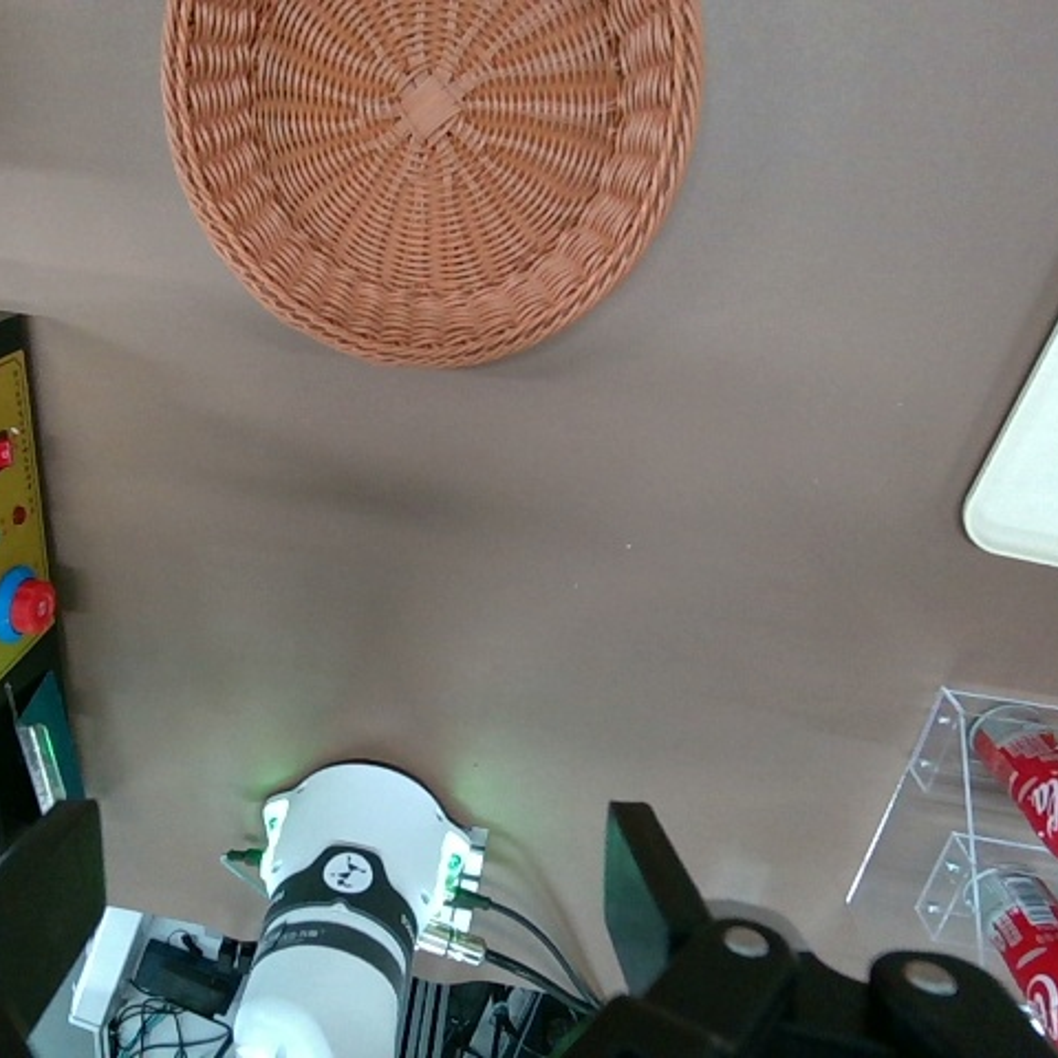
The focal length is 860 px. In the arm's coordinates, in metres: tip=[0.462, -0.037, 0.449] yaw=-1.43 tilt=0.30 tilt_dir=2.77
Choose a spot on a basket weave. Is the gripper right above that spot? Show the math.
Basket weave: pixel (426, 177)
Where the gripper would land: (496, 356)
Error right in the image ≈ -0.047 m
Error up in the image ≈ 0.101 m
Image right, in the arm's axes = (cos(yaw), sin(yaw)) = (cos(-1.43), sin(-1.43)) = (0.140, -0.990)
Image up, in the arm's axes = (-sin(yaw), cos(yaw)) = (0.990, 0.140)
Move = error right * image right + error up * image up = -0.047 * (0.140, -0.990) + 0.101 * (0.990, 0.140) = (0.093, 0.061) m
Goal = tip + move = (0.462, -0.037) + (0.093, 0.061) = (0.555, 0.024) m
Length of the move = sqrt(0.093^2 + 0.061^2) = 0.111 m
Lined up (within 0.02 m)? 0.111 >= 0.02, so no
